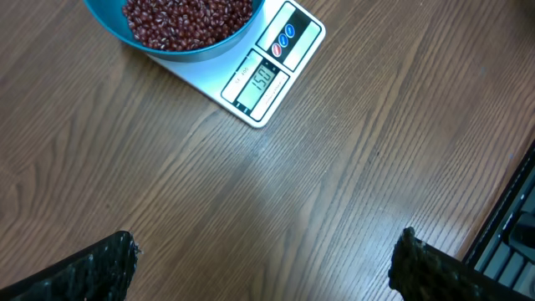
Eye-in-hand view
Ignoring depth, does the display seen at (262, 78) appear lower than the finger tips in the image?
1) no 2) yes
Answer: 1) no
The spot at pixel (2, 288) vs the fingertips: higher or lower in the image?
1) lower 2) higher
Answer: 1) lower
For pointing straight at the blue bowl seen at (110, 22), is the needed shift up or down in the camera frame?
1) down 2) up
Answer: 2) up
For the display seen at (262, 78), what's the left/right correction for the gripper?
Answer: Left 0.6 cm
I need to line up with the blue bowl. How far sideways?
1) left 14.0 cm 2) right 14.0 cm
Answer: 1) left 14.0 cm
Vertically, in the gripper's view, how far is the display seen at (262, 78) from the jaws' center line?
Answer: Up 1.0 cm
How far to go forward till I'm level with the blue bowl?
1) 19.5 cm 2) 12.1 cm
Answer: 1) 19.5 cm
